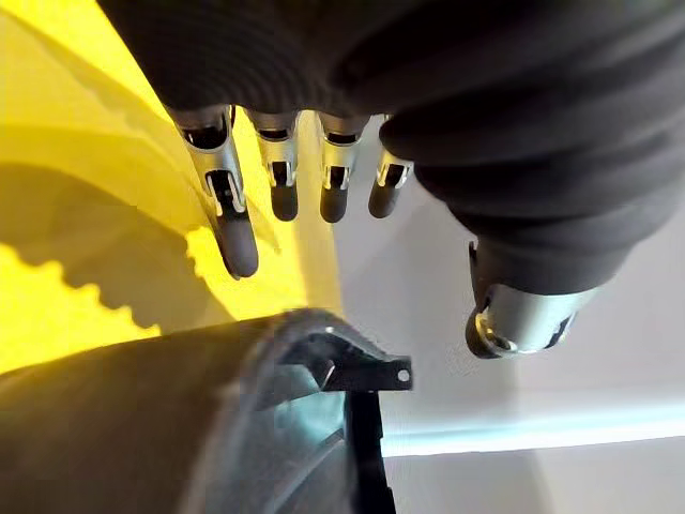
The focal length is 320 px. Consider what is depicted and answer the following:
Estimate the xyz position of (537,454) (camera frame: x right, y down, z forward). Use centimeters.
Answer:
(35.2, 34.4, 59.4)

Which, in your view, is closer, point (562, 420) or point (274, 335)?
point (274, 335)

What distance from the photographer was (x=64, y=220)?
0.220 ft

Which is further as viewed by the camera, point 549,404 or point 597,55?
point 549,404

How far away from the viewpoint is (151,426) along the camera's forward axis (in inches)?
1.76

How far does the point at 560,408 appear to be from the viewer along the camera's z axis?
59.5cm

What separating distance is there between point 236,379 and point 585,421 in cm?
74.7

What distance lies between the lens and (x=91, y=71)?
0.075m

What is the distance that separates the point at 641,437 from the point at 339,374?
766mm

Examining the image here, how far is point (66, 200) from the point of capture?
0.067 metres

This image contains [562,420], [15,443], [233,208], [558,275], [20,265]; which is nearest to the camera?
[15,443]

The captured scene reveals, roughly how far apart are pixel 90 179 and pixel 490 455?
0.733m

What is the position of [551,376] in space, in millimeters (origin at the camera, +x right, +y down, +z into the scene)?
(383, 202, 603)

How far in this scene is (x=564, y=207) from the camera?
66 mm

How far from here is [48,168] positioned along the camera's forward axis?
64mm

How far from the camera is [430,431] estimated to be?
0.634 meters

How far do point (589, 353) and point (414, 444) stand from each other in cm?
37.2

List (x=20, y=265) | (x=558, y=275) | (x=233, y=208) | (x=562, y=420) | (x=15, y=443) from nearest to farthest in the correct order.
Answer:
(x=15, y=443) < (x=20, y=265) < (x=558, y=275) < (x=233, y=208) < (x=562, y=420)

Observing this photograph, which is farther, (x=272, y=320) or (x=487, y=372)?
(x=487, y=372)

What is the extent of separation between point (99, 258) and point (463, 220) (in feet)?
0.292

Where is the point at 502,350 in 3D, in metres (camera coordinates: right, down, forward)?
(0.058, 0.031, 0.121)

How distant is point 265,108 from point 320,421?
8.5 centimetres

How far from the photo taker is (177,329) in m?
0.093
